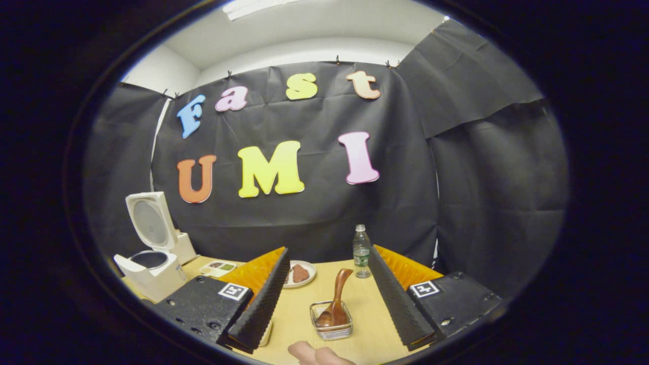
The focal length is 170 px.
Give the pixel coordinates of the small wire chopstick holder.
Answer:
(332, 320)

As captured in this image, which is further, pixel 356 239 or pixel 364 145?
pixel 364 145

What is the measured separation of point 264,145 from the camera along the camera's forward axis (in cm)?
83.4

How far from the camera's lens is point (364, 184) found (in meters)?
0.806

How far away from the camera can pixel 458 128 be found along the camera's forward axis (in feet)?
1.788

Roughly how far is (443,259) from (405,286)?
0.996 metres

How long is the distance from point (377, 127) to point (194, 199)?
44.89 inches

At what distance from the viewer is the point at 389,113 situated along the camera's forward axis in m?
0.812

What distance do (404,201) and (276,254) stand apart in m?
0.817

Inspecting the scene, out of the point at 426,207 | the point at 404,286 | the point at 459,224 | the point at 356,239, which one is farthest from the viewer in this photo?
the point at 426,207

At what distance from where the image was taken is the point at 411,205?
31.35 inches

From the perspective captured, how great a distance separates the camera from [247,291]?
6.5 centimetres

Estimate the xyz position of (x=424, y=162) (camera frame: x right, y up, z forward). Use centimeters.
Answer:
(55.5, 15.0, 79.3)

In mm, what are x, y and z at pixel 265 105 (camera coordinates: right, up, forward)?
(-364, 563, 847)

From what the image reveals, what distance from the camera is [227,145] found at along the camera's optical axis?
81.4 centimetres

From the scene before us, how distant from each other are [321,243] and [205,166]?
82.5 centimetres

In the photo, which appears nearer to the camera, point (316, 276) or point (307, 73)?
point (316, 276)

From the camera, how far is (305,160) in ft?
2.719
